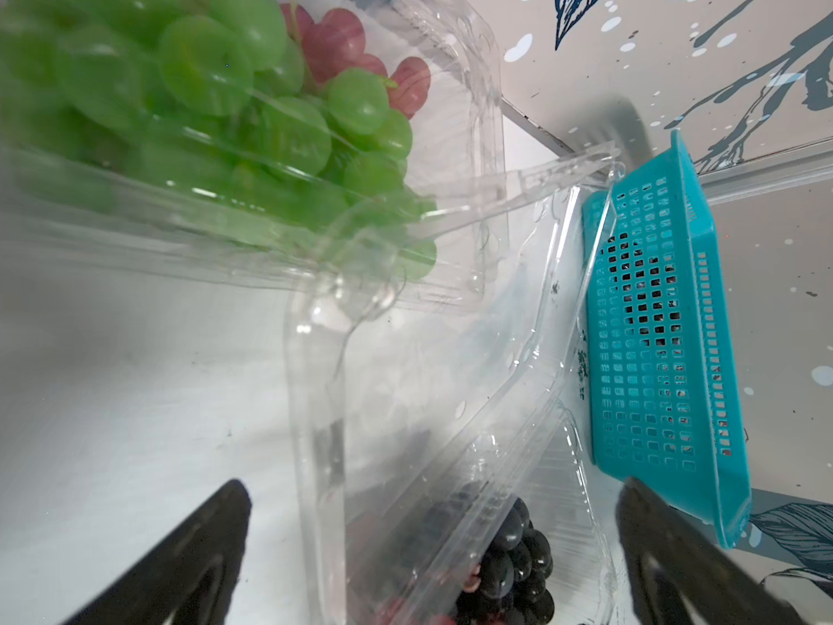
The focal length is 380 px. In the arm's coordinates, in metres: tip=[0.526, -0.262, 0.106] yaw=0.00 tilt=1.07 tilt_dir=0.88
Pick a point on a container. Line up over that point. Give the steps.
Container: at (427, 423)
Spot straight below the gripper: (269, 459)
Error right in the picture ≈ 0.090 m
Error up in the picture ≈ 0.009 m
Picture right, in the arm's axes = (cos(yaw), sin(yaw)) = (cos(0.00), sin(0.00)) = (1.000, 0.000)
Picture up, in the arm's axes = (-sin(yaw), cos(yaw)) = (0.000, 1.000)
Move = error right × picture right + error up × picture up = 0.090 × (1.000, 0.000) + 0.009 × (0.000, 1.000) = (0.090, 0.009) m
New position = tip + move = (0.526, -0.262) + (0.090, 0.009) = (0.616, -0.253) m
Distance to move = √(0.090² + 0.009²) = 0.090 m
Lined up before the move (within 0.02 m)? 0.090 ≥ 0.02, so no
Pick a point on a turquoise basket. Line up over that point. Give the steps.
Turquoise basket: at (665, 425)
Spot straight below the gripper: (269, 459)
Error right in the picture ≈ 0.313 m
Error up in the picture ≈ -0.002 m
Picture right, in the arm's axes = (cos(yaw), sin(yaw)) = (cos(0.00), sin(0.00)) = (1.000, 0.000)
Picture up, in the arm's axes = (-sin(yaw), cos(yaw)) = (0.000, 1.000)
Move = error right × picture right + error up × picture up = 0.313 × (1.000, 0.000) + (-0.002) × (0.000, 1.000) = (0.313, -0.002) m
New position = tip + move = (0.526, -0.262) + (0.313, -0.002) = (0.839, -0.264) m
Distance to move = √(0.313² + (-0.002)²) = 0.313 m
Lined up before the move (within 0.02 m)? 0.313 ≥ 0.02, so no
